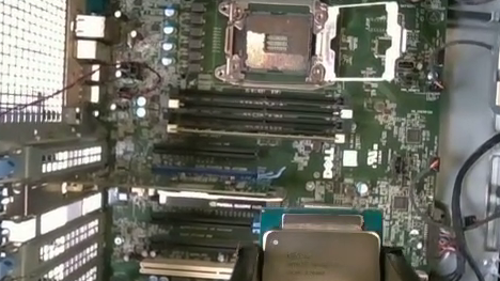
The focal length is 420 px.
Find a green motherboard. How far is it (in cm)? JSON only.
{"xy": [271, 84], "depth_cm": 36.3}
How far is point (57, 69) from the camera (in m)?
0.32
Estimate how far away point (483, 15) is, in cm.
37.6
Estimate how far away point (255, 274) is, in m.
0.14
